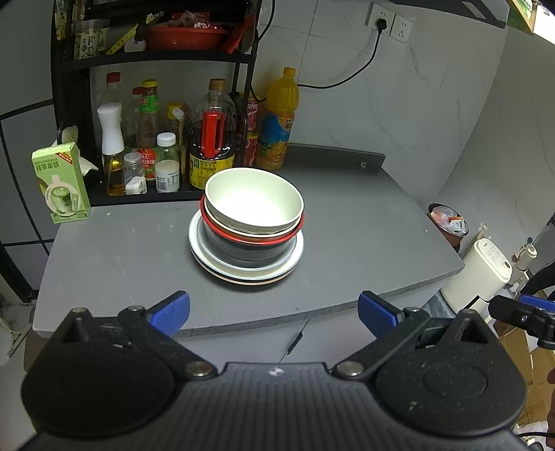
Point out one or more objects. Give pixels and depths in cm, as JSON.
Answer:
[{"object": "cream bowl", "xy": [253, 203], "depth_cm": 43.9}, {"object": "orange juice bottle", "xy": [277, 121], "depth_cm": 60.0}, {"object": "red-rimmed bowl", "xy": [242, 240], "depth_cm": 34.6}]

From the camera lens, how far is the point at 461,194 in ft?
3.470

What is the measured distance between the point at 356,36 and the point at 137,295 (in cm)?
80.8

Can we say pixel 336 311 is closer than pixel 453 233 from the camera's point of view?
Yes

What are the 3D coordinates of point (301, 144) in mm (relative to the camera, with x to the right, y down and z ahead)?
(77, -266, 766)

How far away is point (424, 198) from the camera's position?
1.182m

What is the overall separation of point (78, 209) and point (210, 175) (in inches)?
11.58

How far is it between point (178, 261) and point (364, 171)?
679 millimetres

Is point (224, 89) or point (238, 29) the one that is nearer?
point (238, 29)

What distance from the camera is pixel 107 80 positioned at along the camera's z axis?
405 millimetres

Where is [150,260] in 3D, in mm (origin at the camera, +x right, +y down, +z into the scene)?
(-219, 51, 409)

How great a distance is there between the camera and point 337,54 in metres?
0.582

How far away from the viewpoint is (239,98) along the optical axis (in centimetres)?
54.2

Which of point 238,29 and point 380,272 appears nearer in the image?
point 238,29

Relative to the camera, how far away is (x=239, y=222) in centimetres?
32.9

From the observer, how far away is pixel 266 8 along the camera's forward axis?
45.0 cm

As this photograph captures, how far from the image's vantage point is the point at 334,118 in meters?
0.733

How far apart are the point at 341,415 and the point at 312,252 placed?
464 mm
